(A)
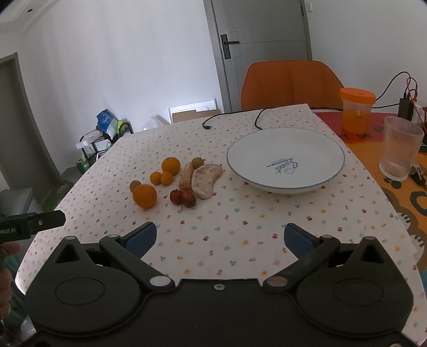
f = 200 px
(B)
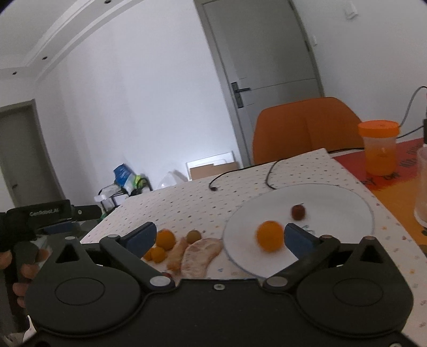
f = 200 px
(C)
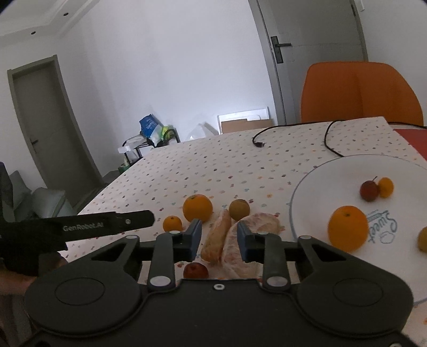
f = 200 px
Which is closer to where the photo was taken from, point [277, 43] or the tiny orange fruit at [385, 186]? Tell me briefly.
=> Should be the tiny orange fruit at [385, 186].
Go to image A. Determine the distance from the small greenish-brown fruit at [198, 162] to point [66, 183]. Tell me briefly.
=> approx 102.5 inches
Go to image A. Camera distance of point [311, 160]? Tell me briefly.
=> About 13.6 inches from the camera.
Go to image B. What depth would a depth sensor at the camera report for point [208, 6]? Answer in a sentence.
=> Its depth is about 52.7 inches.
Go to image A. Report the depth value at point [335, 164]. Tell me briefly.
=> 11.3 inches.
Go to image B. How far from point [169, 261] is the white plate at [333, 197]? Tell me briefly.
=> About 10.7 inches, straight-line.
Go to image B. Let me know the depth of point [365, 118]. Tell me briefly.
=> Roughly 38.1 inches.
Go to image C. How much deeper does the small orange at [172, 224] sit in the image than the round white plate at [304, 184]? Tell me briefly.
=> Roughly 1.3 inches farther from the camera.
